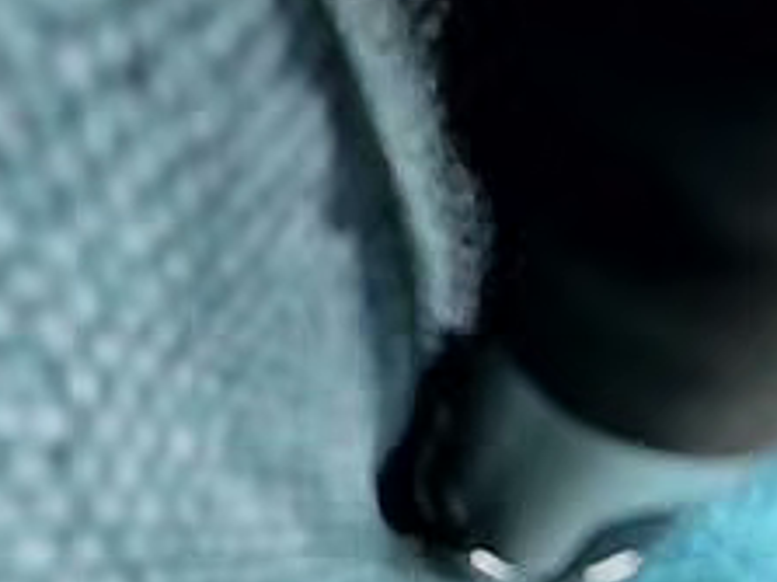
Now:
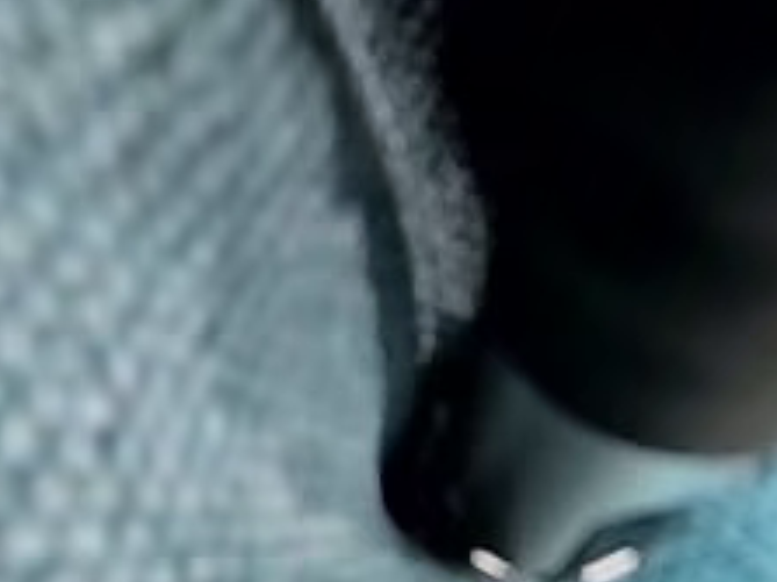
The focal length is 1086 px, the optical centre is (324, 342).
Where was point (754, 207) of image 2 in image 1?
on the gripper
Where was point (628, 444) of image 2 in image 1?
on the gripper
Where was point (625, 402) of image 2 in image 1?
on the gripper
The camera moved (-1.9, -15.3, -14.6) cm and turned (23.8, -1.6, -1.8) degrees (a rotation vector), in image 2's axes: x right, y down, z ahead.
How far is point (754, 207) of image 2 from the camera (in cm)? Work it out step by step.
Same point in image 1: it moves with the camera, so can't triangulate
Depth ≈ 6.5 cm
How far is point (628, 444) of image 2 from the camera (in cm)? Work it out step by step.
Same point in image 1: it moves with the camera, so can't triangulate
Depth ≈ 8.2 cm
